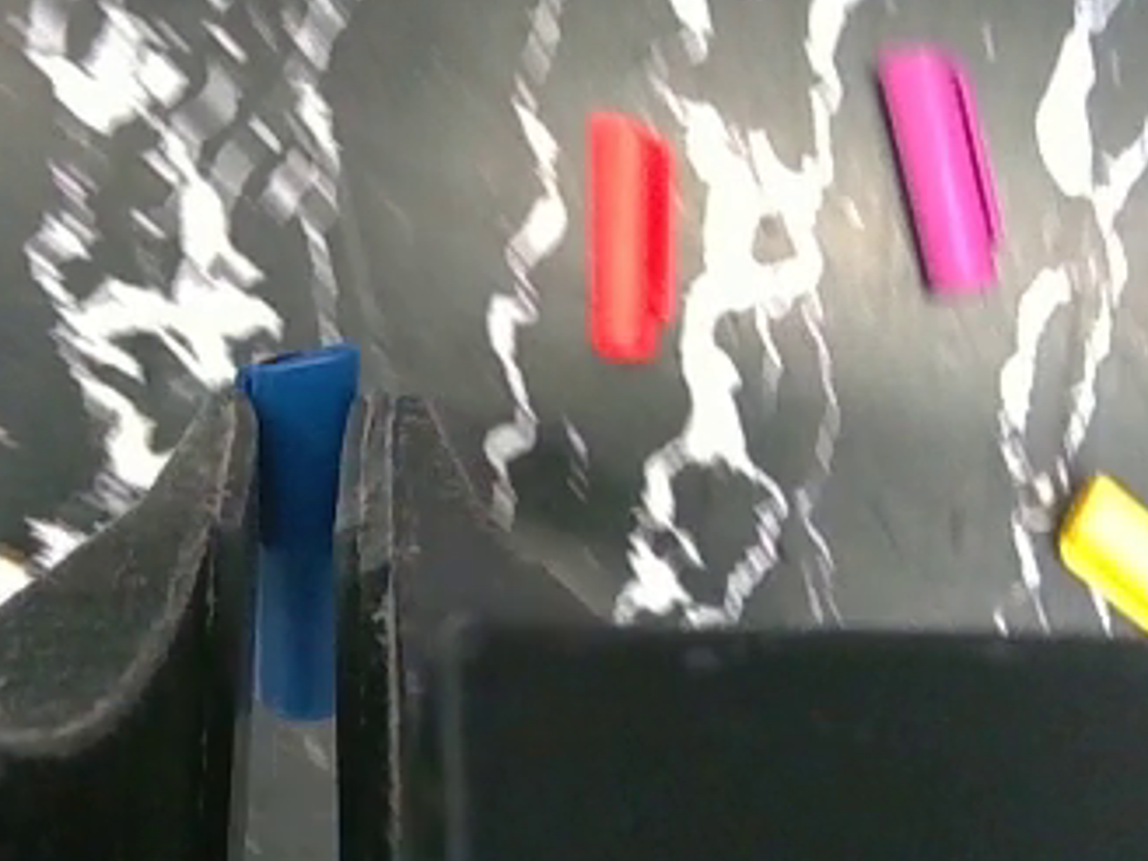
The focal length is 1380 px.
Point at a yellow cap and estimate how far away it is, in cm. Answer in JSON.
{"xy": [1114, 547], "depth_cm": 22.3}
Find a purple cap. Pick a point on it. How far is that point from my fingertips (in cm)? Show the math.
Where the fingertips would meet: at (315, 420), depth: about 14.9 cm
Purple cap: at (929, 96), depth: about 23.3 cm
Ahead = object depth - fingertip depth = 23.3 - 14.9 = 8.4 cm
Right of the fingertips: about 9.9 cm
Down from the fingertips: about -4.5 cm
Straight-line distance = sqrt(ahead^2 + right^2 + down^2) = sqrt(8.4^2 + 9.9^2 + (-4.5)^2) = 13.7 cm
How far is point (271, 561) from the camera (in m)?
0.144
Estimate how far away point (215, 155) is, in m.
0.273
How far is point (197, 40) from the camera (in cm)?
27.5
